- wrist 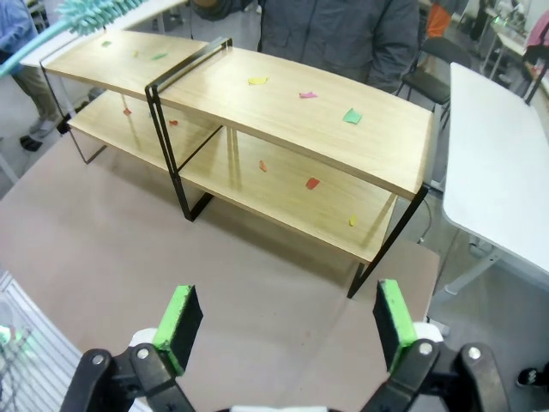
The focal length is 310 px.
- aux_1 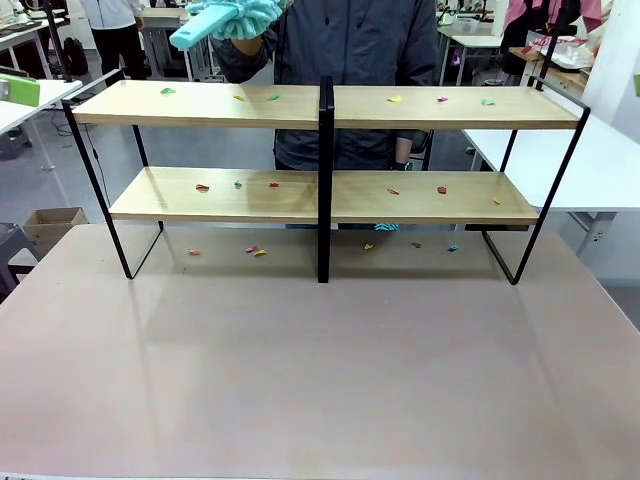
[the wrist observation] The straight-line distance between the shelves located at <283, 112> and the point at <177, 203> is 42.3 centimeters.
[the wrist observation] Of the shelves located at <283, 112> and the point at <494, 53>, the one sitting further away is the point at <494, 53>.
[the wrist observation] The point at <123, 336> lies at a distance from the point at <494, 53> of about 432.8 centimeters.
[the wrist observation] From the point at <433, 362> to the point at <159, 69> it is 56.3 centimeters.
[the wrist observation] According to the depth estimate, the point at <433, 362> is 7.7 centimeters from the camera.
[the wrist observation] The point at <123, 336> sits 54.3 centimeters from the camera.
